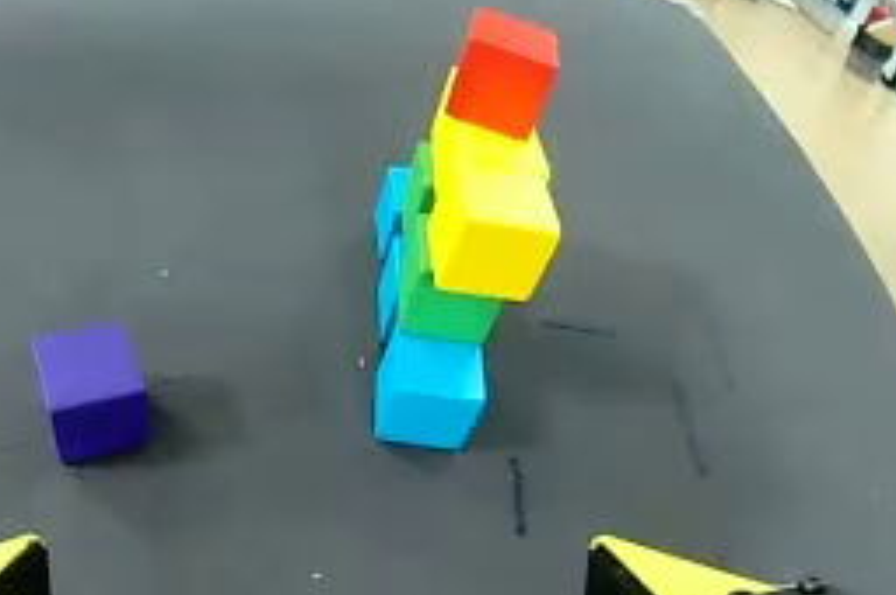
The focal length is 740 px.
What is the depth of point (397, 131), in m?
0.395
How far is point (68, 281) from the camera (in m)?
0.276
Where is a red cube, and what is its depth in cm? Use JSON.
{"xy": [505, 78], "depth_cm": 22.6}
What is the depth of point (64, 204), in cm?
30.7
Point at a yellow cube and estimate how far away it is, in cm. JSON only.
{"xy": [498, 229], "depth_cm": 20.5}
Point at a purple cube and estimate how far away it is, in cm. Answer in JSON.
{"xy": [92, 383], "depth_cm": 21.0}
